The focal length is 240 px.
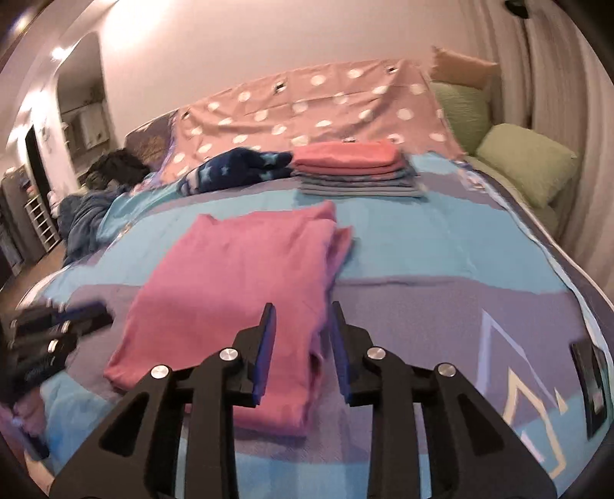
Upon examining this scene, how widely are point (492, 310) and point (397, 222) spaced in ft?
0.58

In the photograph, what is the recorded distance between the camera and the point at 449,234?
279 mm

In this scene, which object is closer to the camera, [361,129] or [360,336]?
[360,336]

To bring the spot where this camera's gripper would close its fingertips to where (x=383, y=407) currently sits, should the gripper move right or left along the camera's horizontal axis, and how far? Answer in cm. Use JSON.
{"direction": "right", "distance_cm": 2.0}

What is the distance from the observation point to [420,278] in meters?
0.22

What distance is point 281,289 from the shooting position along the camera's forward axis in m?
0.20

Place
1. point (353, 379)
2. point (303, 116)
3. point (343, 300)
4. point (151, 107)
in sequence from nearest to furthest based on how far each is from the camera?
point (353, 379)
point (343, 300)
point (303, 116)
point (151, 107)

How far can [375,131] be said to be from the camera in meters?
0.90

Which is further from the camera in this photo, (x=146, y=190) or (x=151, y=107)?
(x=151, y=107)

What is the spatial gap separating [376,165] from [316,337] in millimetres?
304

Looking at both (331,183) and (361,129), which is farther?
(361,129)

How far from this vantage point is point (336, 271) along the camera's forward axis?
236mm

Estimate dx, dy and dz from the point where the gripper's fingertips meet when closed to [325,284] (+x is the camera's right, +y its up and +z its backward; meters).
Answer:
(0.017, 0.006, -0.073)

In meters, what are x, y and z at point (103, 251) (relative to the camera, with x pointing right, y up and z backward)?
(-0.810, -0.011, -0.699)

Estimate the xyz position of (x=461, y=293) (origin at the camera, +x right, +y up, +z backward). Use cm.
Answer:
(15.6, -4.3, -19.3)

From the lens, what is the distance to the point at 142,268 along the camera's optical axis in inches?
11.85

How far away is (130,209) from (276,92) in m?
0.92

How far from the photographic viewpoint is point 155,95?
115.2 centimetres

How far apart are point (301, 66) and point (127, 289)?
1.34 metres

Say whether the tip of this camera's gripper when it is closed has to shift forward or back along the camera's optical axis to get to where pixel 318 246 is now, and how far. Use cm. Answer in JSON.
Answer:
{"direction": "forward", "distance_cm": 10.0}

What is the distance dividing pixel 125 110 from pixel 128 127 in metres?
0.15

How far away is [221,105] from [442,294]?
136.8cm

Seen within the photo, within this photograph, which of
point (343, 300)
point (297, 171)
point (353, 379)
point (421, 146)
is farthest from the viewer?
point (421, 146)

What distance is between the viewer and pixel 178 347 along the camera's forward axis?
172 millimetres

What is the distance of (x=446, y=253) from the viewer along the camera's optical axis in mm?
246

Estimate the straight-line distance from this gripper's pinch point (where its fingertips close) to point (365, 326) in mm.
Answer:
78

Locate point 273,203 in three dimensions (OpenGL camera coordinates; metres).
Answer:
(-0.052, 0.079, -0.397)
